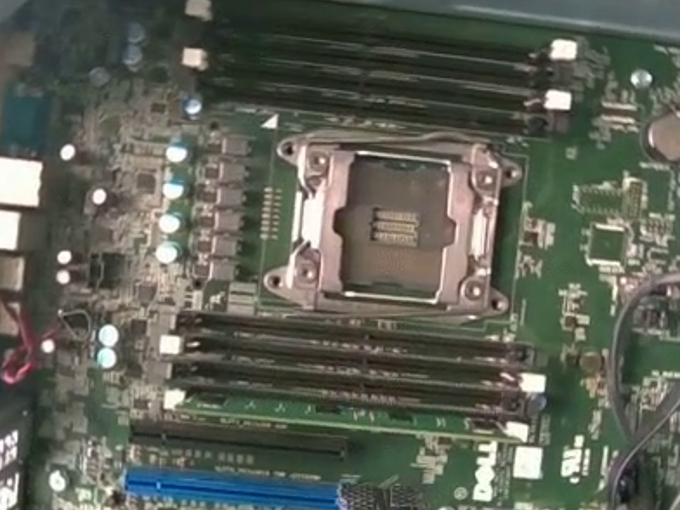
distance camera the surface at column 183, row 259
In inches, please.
About 11.5in.
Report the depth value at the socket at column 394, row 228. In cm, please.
Roughly 29.2cm from the viewpoint.
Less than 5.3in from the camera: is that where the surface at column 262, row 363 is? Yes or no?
no
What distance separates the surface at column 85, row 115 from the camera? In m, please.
It's 0.292m away.
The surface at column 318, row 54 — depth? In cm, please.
Maybe 29.0cm.
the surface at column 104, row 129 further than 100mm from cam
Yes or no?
yes
